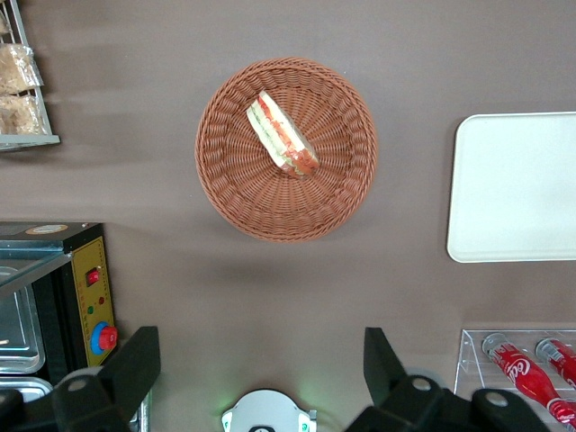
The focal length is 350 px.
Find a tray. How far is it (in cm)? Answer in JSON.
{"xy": [513, 207], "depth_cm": 63.0}
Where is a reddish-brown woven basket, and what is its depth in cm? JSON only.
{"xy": [273, 206], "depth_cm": 62.5}
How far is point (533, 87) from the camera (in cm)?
58.2
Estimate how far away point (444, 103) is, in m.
0.59
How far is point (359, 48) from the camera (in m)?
0.57
